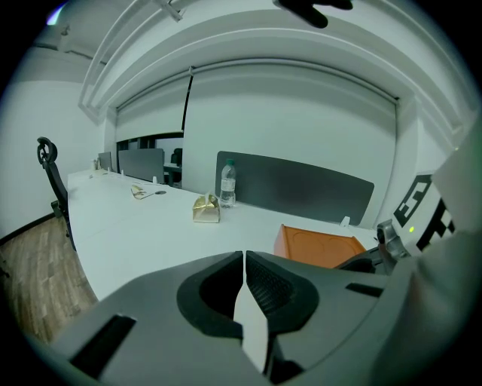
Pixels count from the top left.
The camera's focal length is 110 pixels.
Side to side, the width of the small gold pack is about 9.1 centimeters.
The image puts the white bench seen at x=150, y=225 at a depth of 31.4 centimeters.
